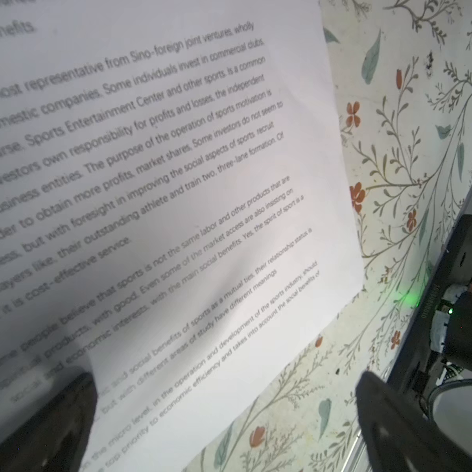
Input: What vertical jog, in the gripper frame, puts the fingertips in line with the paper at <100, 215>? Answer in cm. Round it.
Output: up by 5
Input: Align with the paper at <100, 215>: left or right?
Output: left
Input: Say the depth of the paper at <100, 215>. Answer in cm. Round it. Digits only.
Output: 9
